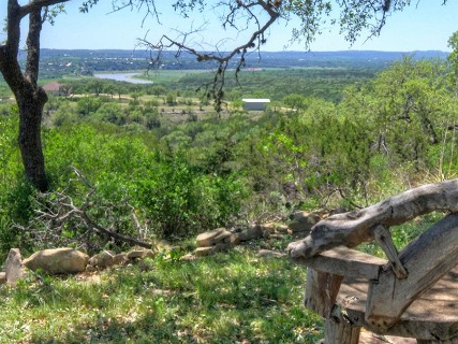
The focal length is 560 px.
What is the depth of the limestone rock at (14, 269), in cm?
534.4
